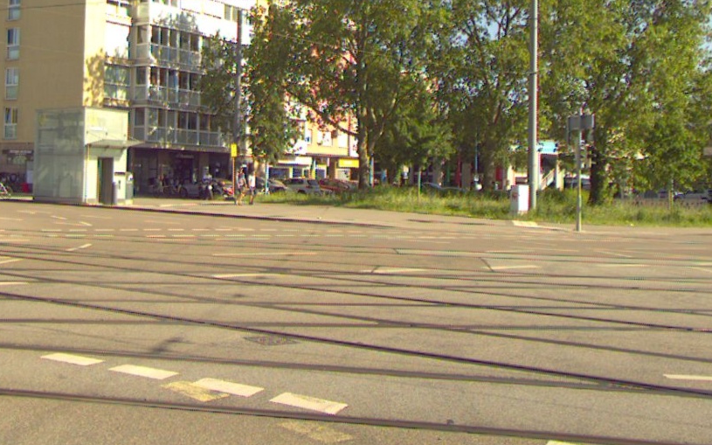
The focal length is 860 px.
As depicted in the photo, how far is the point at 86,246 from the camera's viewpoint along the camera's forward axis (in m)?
14.6

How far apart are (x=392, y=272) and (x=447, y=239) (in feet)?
25.0

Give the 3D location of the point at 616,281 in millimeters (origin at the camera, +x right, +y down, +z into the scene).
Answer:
(3588, 775, 13221)

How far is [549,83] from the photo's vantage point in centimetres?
5183

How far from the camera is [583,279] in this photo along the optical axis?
13409mm

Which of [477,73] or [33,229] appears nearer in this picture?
[33,229]

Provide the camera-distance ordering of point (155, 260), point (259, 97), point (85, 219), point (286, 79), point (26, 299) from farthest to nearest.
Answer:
point (286, 79) → point (259, 97) → point (85, 219) → point (155, 260) → point (26, 299)

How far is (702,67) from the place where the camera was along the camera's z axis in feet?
186

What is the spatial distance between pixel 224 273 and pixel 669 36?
46.9 meters

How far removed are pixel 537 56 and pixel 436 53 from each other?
7544 mm

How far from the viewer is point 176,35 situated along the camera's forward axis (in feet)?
192

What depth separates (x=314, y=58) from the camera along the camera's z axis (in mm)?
55478

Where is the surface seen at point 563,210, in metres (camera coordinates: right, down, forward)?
(8.59, -0.58, 38.92)

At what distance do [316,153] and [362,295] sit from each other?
217 feet

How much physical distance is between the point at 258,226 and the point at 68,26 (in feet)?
122

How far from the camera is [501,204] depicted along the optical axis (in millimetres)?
41674

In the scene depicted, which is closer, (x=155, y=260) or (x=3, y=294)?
(x=3, y=294)

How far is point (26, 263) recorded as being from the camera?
12194 millimetres

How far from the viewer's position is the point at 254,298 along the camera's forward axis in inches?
382

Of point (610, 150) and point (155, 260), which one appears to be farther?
point (610, 150)

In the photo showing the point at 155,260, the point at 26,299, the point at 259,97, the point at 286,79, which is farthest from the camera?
the point at 286,79

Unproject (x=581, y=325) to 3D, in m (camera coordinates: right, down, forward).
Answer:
(2.12, 0.94, 9.00)

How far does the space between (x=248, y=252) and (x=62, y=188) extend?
25.5 meters
